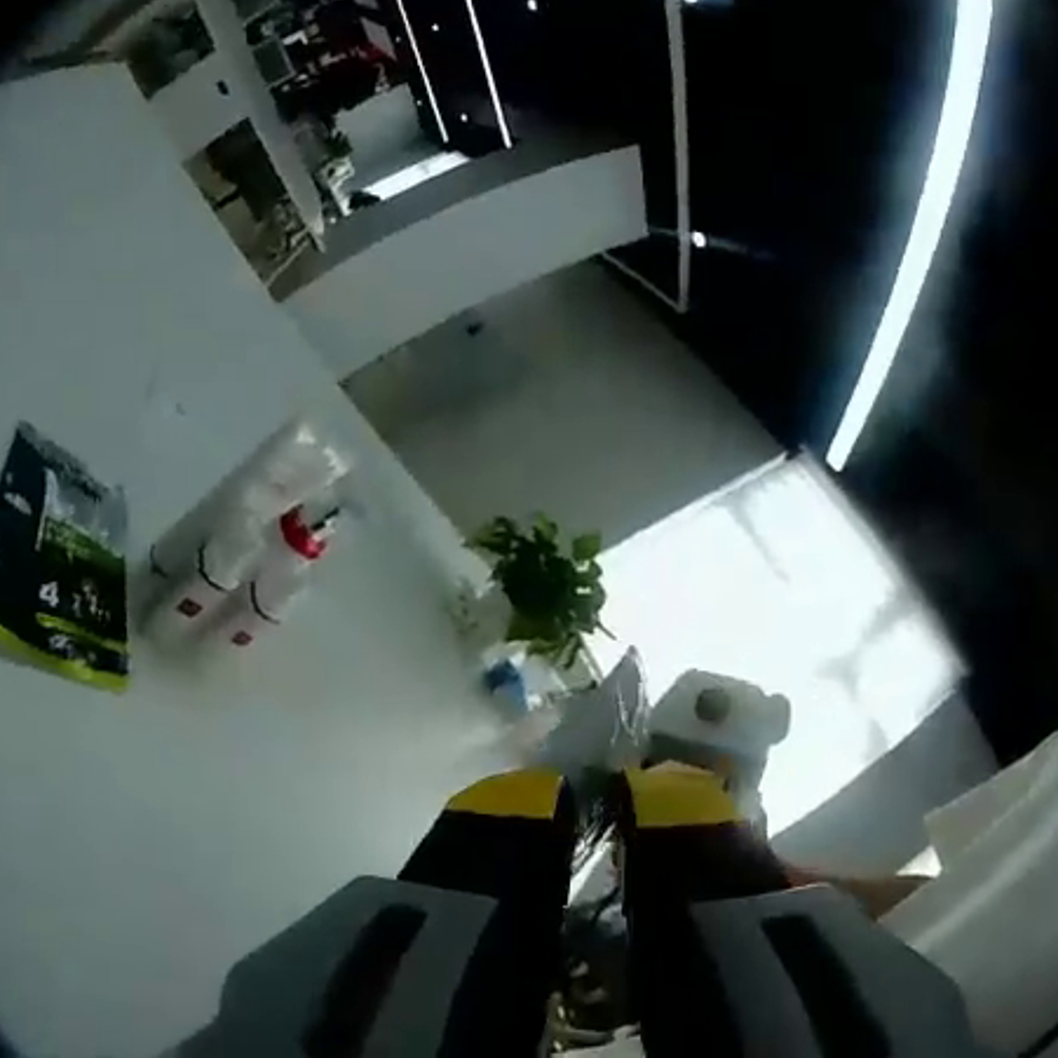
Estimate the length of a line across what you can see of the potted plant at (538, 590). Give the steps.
Real span ≈ 32.3 cm
Edge pixels: (533, 521), (544, 656)
Span in pixels = √((544 - 533)² + (656 - 521)²) = 135 px
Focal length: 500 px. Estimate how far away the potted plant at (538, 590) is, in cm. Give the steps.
Depth = focal length × real span / span in pixels = 500 × 32.3 / 135 = 119.6 cm
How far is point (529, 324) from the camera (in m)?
3.241
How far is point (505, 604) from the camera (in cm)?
109.0
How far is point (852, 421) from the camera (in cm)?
213.8
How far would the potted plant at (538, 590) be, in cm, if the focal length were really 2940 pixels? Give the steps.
Depth = focal length × real span / span in pixels = 2940 × 32.3 / 135 = 703.4 cm
